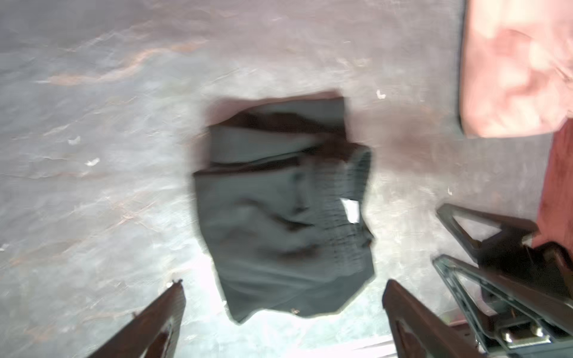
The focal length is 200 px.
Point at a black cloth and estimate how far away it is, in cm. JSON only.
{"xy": [291, 254], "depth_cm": 25.1}
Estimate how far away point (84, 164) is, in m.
0.247
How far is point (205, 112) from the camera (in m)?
0.272
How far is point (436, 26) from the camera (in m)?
0.340
